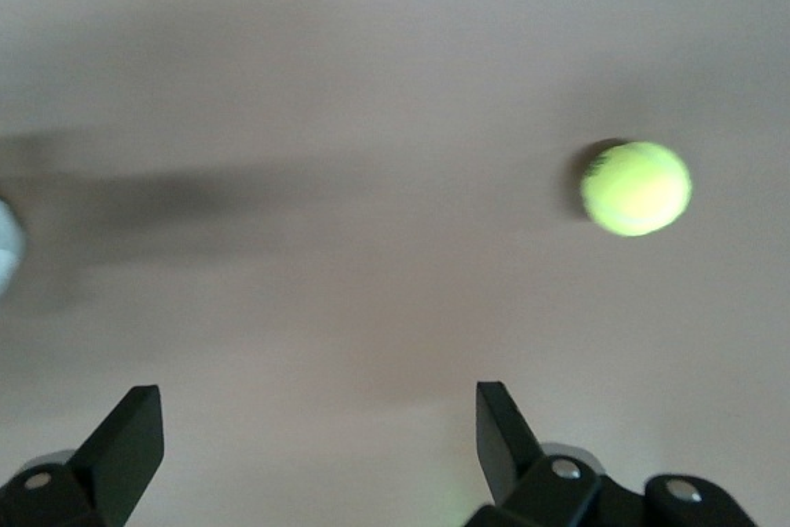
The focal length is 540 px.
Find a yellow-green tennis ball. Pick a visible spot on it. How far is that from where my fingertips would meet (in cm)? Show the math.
Where the fingertips would meet: at (319, 392), depth ≈ 16.4 cm
Yellow-green tennis ball: at (637, 182), depth ≈ 36.3 cm
Forward = object depth − fingertip depth = 36.3 − 16.4 = 19.9 cm
Right of the fingertips ≈ 20.5 cm
Down from the fingertips ≈ -7.0 cm
Total distance = √(forward² + right² + down²) = √(19.9² + 20.5² + (-7.0)²) = 29.4 cm
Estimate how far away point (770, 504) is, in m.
0.592
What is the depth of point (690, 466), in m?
0.559
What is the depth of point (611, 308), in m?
0.468
